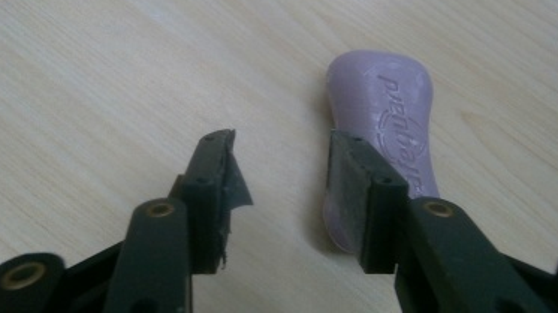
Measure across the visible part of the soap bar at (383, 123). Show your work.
True size ≈ 4.1 cm
Endpoints: (336, 127), (428, 121)
Apparent size = √((428 − 336)² + (127 − 121)²) = 92 px
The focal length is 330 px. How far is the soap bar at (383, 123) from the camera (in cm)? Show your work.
Distance from the camera = focal length × true size ÷ apparent size = 330 × 4.1 ÷ 92 = 14.7 cm
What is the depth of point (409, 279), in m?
0.069
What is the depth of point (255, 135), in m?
0.163
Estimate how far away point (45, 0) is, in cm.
16.5
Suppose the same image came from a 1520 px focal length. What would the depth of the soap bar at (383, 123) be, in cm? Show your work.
Distance from the camera = focal length × true size ÷ apparent size = 1520 × 4.1 ÷ 92 = 67.7 cm
